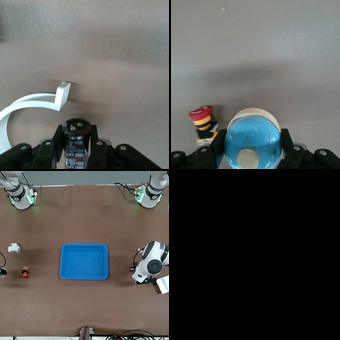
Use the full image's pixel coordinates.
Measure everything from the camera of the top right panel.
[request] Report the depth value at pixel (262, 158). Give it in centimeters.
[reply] around 11.8 cm
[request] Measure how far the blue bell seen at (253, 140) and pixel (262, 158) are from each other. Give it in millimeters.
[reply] around 17 mm
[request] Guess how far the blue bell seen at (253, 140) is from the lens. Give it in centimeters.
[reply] around 12.0 cm
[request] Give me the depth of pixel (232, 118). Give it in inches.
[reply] around 10.8 in
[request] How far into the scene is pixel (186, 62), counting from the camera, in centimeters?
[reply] around 26.5 cm
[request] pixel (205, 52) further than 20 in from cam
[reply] no
